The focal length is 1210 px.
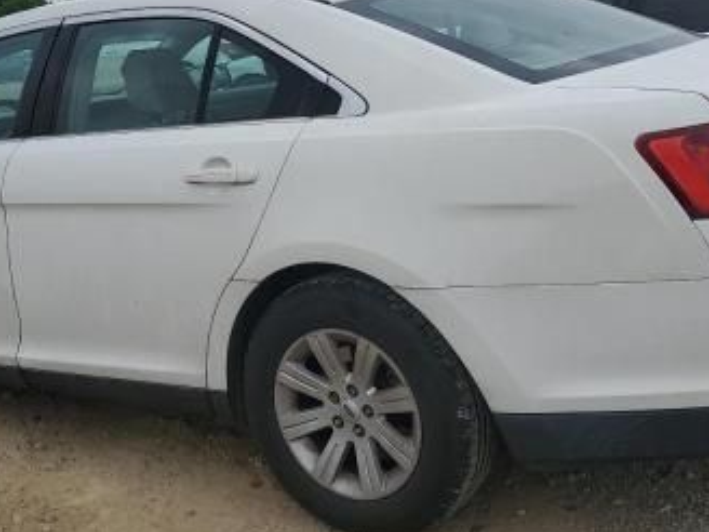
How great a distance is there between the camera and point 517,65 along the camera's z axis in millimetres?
3156

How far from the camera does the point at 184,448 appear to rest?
407cm

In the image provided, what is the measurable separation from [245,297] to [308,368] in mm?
262

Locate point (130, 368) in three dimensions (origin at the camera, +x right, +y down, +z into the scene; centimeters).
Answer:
(-68, 31, 365)

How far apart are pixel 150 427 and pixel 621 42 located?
2.07 meters

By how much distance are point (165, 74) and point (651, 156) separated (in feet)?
5.12

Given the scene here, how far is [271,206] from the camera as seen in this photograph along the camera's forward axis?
320 centimetres

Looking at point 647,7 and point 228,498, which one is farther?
point 647,7

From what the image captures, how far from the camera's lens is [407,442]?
313cm

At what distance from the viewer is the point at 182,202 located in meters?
3.39

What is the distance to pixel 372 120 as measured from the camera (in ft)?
10.2

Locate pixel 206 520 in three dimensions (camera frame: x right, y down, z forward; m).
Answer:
(-0.44, 0.75, 3.57)

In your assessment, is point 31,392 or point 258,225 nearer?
point 258,225

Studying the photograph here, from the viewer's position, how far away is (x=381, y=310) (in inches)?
120

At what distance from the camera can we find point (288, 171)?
3.18m

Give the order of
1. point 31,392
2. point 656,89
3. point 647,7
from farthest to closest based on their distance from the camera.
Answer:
point 647,7, point 31,392, point 656,89

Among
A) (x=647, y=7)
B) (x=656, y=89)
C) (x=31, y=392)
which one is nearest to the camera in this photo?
(x=656, y=89)

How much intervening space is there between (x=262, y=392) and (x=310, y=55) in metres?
0.94

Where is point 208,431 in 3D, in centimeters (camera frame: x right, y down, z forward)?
(-51, 57, 418)

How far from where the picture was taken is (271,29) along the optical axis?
3.38 meters

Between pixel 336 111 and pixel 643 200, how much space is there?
0.87m

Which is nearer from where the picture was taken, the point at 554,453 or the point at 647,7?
the point at 554,453

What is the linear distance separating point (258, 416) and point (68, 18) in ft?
4.98
